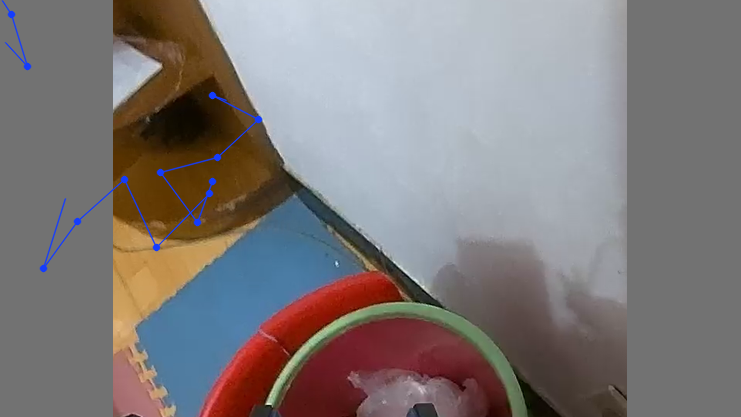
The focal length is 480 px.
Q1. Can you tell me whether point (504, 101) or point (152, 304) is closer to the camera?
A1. point (504, 101)

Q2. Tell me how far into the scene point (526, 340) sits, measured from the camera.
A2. around 593 mm

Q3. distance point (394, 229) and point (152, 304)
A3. around 672 mm

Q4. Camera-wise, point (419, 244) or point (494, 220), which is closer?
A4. point (494, 220)

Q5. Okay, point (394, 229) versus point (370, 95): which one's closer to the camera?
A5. point (370, 95)

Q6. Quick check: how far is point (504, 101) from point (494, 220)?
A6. around 164 mm

